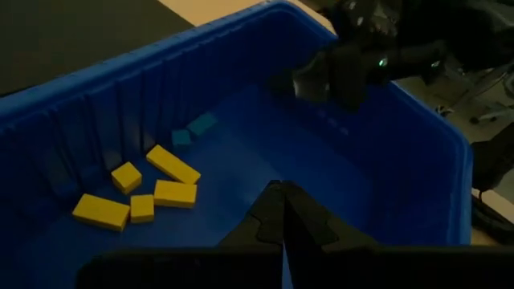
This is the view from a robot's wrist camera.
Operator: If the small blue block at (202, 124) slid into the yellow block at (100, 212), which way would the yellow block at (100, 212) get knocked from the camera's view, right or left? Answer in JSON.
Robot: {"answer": "left"}
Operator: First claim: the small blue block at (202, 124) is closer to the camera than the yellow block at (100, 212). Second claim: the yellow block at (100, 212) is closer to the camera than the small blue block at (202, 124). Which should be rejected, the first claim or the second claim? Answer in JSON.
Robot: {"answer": "the first claim"}
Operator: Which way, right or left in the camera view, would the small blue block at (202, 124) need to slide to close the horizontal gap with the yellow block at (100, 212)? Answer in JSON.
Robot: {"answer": "left"}
